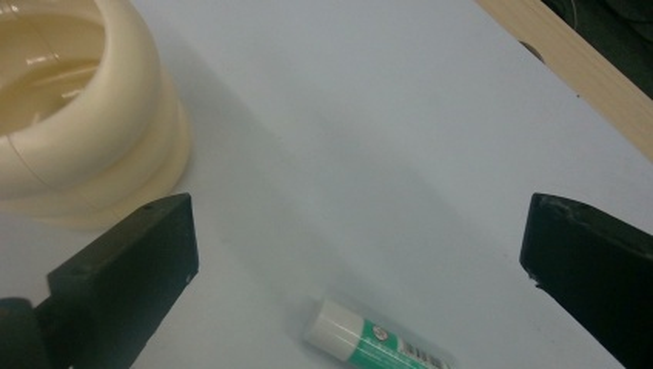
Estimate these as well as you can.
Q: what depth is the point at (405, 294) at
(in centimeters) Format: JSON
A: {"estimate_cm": 21.4}
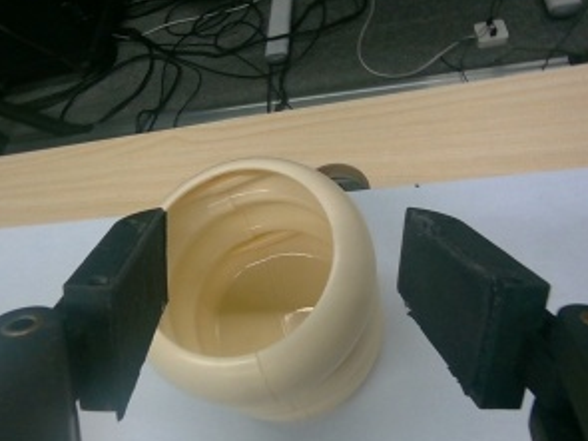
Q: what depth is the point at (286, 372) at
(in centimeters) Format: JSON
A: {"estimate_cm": 14.5}
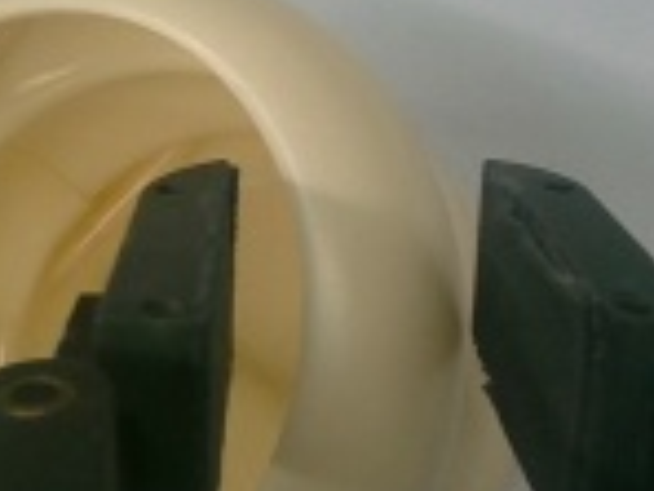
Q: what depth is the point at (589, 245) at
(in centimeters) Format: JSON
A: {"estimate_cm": 8.2}
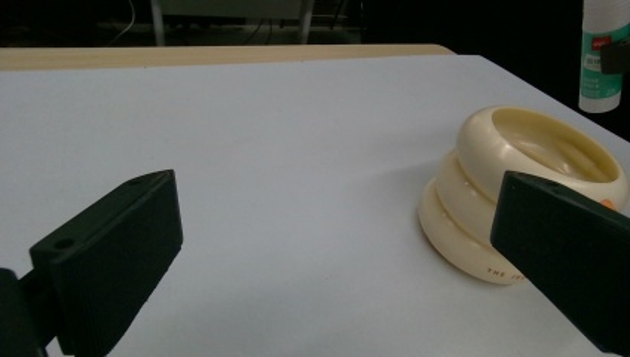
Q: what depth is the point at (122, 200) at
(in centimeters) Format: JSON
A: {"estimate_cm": 7.2}
